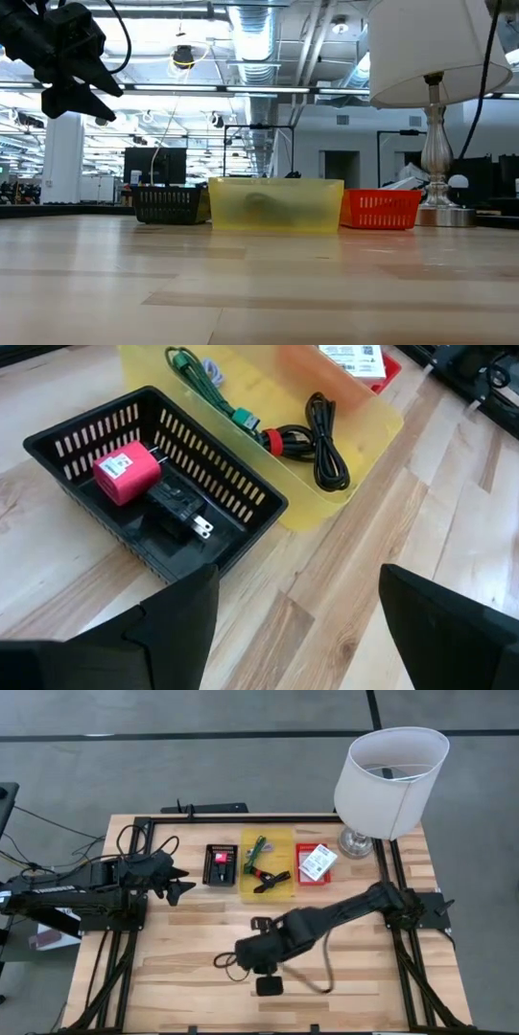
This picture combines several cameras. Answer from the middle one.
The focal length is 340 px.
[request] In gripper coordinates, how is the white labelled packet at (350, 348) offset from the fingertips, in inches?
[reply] Right: 3.6 inches, up: 4.7 inches, forward: 15.3 inches
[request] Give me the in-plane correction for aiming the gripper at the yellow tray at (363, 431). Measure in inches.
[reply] Right: 3.9 inches, up: 0.8 inches
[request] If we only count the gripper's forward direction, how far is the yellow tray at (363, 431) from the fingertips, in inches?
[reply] Approximately 12.8 inches
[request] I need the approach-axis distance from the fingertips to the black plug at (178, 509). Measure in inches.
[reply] Approximately 5.8 inches
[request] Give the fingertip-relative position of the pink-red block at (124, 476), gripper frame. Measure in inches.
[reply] Left: 4.8 inches, up: 0.0 inches, forward: 6.0 inches
